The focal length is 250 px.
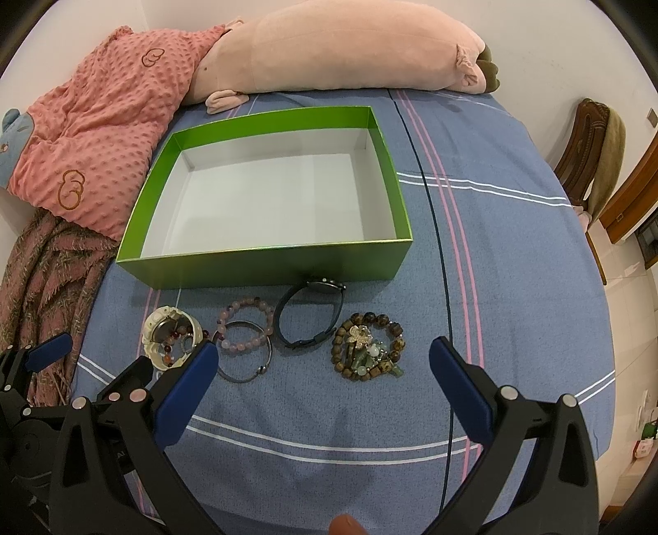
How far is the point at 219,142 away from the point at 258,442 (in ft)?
1.177

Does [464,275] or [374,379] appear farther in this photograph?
[464,275]

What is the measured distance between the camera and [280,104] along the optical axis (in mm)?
401

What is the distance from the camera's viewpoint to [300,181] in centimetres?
30.5

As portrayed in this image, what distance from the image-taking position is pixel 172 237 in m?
0.278

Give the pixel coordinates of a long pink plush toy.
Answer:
[341,50]

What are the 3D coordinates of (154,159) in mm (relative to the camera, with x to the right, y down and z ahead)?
(-300, -193, 341)

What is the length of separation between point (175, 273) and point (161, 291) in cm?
6.5

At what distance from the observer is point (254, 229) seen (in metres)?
0.276

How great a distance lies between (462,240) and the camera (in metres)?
0.264

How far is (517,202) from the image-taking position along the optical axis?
0.289 meters

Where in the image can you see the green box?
[263,268]

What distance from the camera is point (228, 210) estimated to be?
0.291 meters

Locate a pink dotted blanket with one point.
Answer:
(103, 144)

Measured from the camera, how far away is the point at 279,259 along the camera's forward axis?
0.198 m

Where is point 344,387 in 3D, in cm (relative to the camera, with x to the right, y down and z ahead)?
(1.7, 10.4, 20.4)

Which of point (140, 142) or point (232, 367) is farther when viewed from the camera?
point (140, 142)

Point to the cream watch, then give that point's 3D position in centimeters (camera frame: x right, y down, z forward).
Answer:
[169, 338], at (-16.0, 7.2, 21.8)

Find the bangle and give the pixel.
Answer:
(247,354)

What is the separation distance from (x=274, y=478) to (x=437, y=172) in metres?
0.409

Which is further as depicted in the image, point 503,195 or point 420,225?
point 503,195

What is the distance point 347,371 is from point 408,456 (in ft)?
0.337

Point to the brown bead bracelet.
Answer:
(368, 348)
